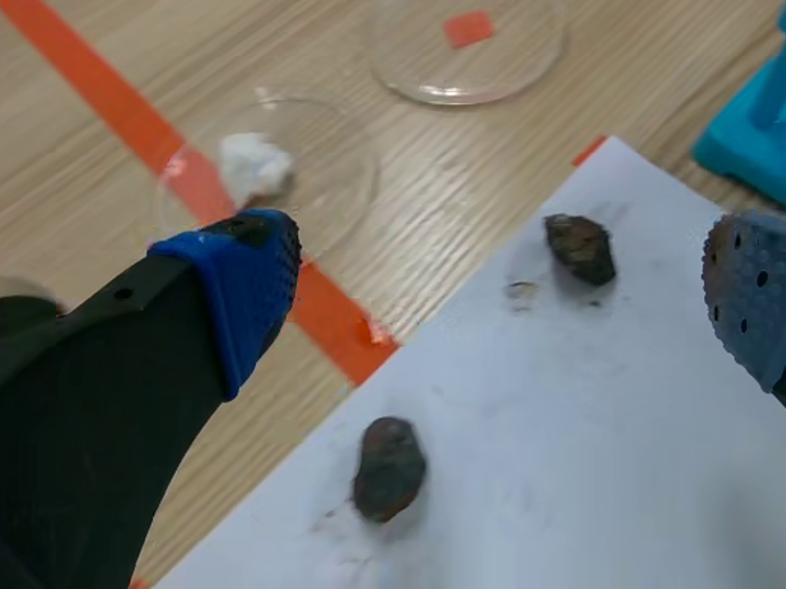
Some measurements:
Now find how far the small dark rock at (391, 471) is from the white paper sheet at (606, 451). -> In the real scene, the white paper sheet at (606, 451) and the small dark rock at (391, 471) are separated by 6.4 cm, point to point.
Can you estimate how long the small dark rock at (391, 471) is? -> Based on the photo, the length of the small dark rock at (391, 471) is estimated at 2.8 cm.
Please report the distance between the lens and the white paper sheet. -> The distance from the camera to the white paper sheet is 17.7 cm.
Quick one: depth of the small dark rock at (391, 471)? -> From the viewpoint of this photo, the small dark rock at (391, 471) is 16.3 cm away.
